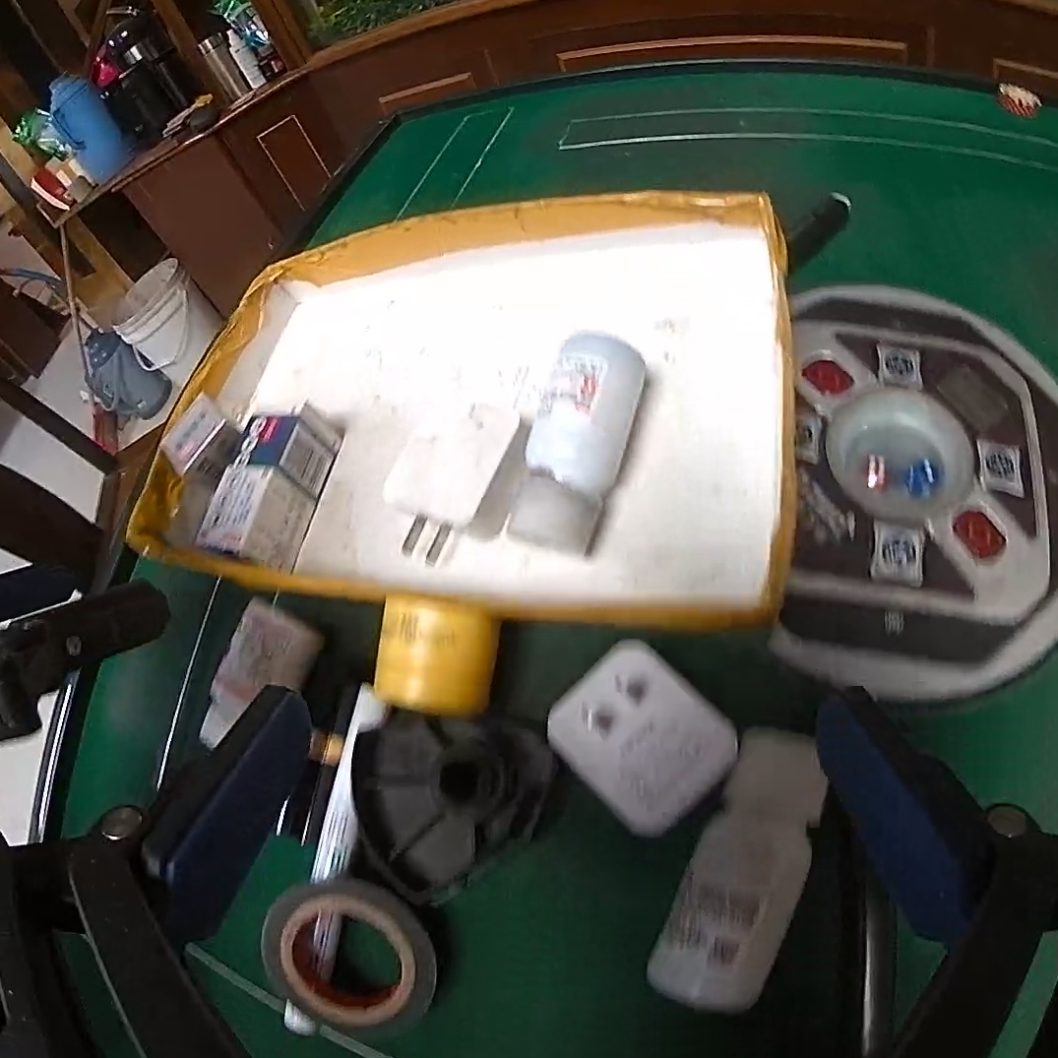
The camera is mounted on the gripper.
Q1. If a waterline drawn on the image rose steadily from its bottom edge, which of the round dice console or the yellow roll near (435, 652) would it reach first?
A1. The yellow roll.

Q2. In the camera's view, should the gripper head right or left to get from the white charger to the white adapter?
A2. Right.

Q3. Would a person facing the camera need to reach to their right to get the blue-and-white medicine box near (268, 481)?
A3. Yes.

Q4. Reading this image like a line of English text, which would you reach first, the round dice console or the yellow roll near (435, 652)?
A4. The yellow roll.

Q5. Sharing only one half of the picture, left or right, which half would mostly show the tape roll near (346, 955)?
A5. Left.

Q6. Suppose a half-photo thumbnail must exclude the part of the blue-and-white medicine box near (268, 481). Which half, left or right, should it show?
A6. Right.

